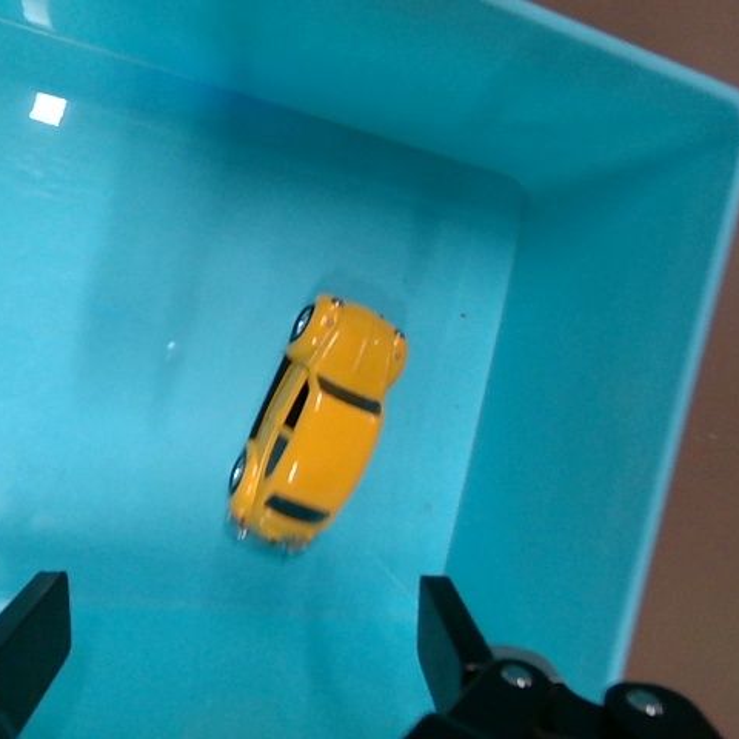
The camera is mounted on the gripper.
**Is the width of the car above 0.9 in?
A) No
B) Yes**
B

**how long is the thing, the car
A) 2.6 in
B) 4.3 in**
B

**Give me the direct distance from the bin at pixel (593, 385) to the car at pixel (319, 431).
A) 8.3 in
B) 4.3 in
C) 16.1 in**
B

